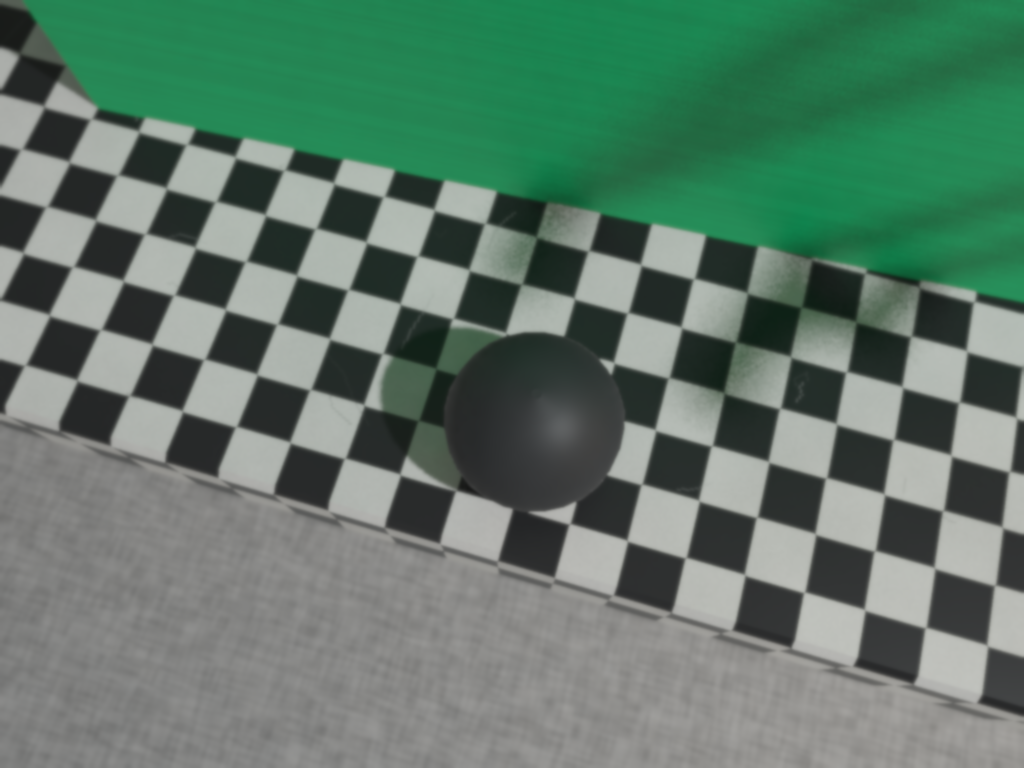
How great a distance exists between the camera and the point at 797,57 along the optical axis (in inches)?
7.02

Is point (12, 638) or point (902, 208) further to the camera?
point (12, 638)

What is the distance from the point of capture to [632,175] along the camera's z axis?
230 millimetres

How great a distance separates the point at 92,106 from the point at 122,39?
42 millimetres

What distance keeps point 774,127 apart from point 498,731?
0.822 m

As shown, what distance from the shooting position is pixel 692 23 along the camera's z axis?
176 mm

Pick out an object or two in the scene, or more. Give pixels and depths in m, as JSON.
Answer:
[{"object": "ball", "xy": [534, 421], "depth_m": 0.191}]

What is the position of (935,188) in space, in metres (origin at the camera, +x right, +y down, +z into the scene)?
(0.093, -0.043, 0.207)

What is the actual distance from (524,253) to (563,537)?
0.075 m

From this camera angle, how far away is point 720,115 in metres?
0.200

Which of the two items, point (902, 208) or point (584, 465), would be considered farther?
point (902, 208)

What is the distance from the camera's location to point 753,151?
20.9 centimetres

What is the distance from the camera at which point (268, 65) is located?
8.73 inches

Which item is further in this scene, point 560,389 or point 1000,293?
point 1000,293

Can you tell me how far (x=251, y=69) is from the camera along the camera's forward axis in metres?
0.225

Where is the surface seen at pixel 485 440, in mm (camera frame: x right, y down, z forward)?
(-5, 12, 194)

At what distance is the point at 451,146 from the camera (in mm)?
236

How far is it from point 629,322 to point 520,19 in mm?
83
